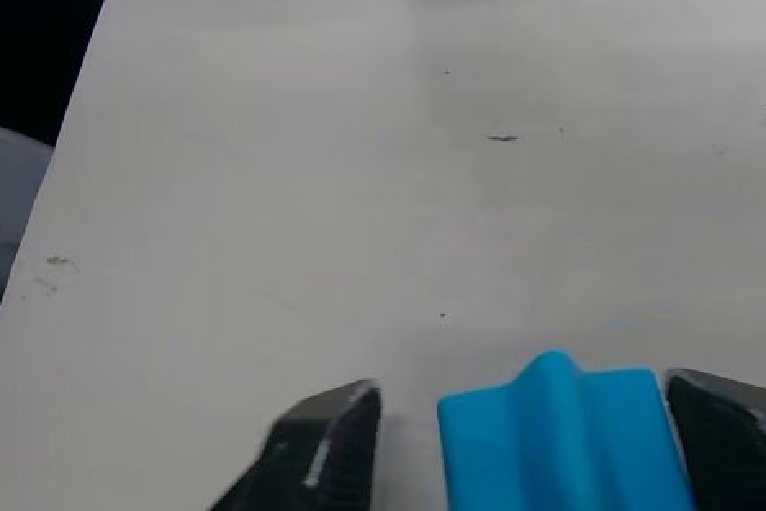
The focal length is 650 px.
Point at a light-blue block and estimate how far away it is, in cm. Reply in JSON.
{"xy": [570, 500], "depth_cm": 7.8}
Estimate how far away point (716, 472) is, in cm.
8.5
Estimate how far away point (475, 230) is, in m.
0.128
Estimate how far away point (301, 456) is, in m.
0.077
